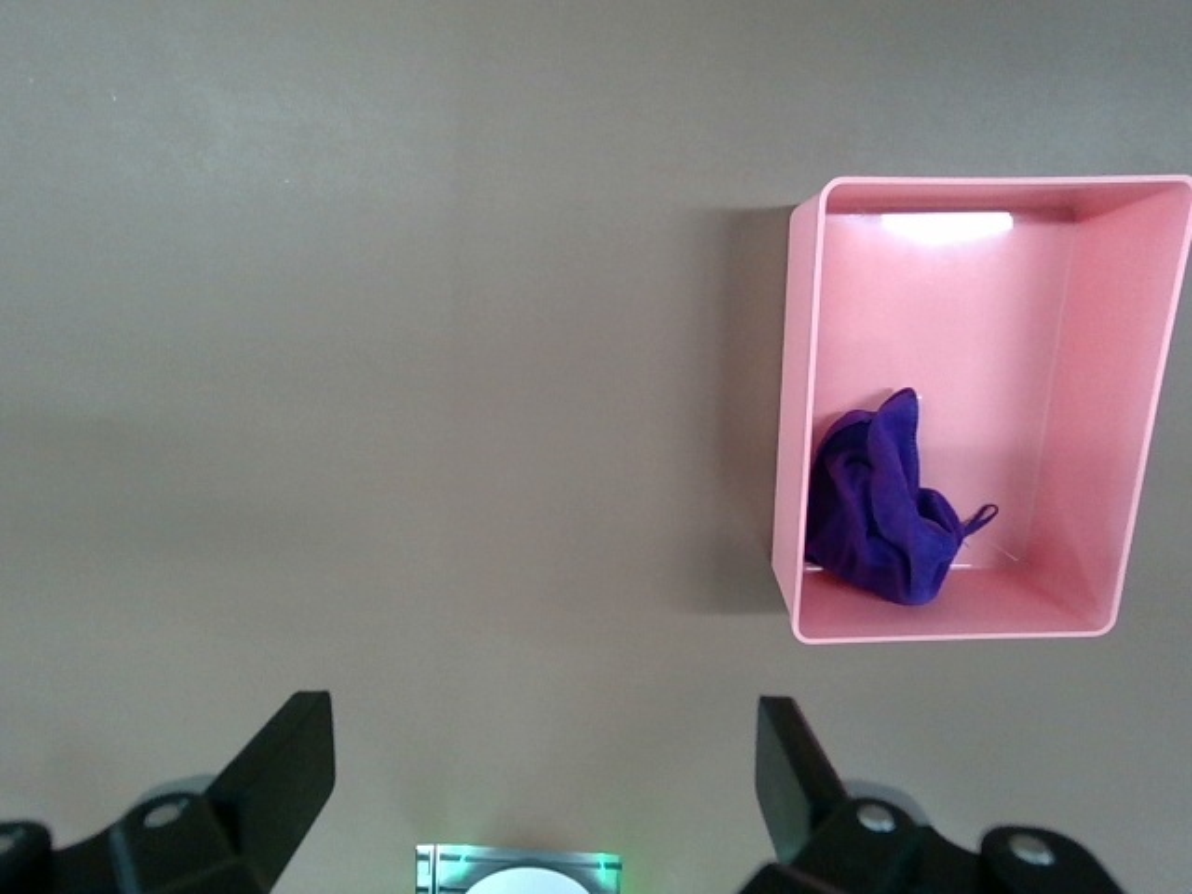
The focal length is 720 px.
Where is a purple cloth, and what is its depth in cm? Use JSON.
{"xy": [883, 531], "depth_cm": 52.7}
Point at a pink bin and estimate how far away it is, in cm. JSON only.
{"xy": [1015, 298], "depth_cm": 55.9}
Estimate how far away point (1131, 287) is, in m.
0.50
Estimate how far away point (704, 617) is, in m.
0.63
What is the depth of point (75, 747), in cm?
64.6
